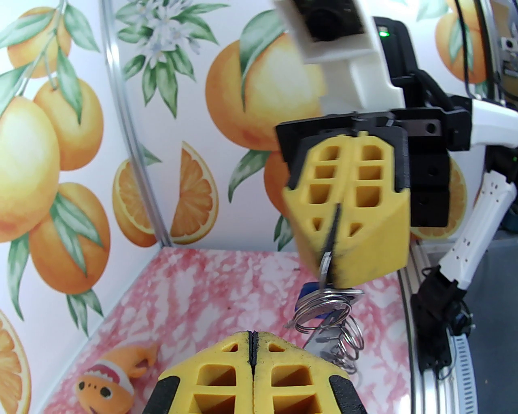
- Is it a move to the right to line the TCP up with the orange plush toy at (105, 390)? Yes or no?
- no
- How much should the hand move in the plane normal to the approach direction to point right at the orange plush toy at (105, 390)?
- left by 9.4 inches, then down by 13.2 inches
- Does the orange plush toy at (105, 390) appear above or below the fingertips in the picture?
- below
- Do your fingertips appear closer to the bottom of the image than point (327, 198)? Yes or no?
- yes
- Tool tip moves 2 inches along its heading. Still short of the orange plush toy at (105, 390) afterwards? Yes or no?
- yes
